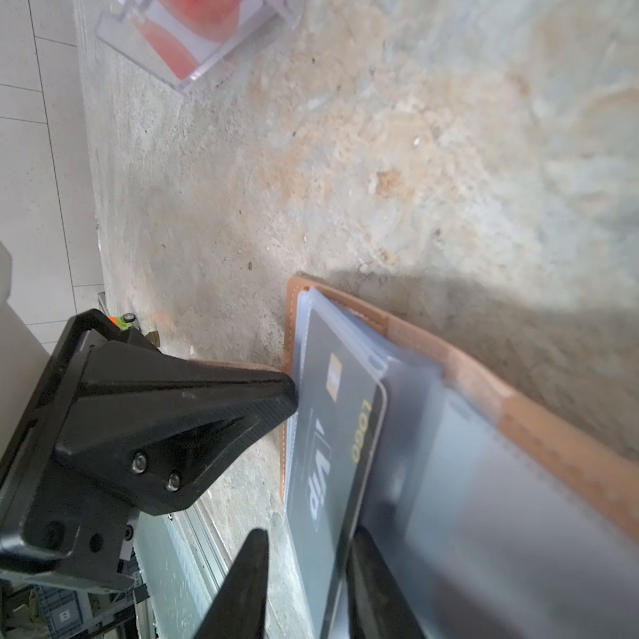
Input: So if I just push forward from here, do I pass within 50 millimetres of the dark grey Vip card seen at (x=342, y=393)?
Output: Yes
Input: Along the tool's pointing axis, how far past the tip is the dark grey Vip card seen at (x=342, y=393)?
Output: About 2.7 centimetres
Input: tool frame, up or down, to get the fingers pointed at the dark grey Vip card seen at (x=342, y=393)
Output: Up
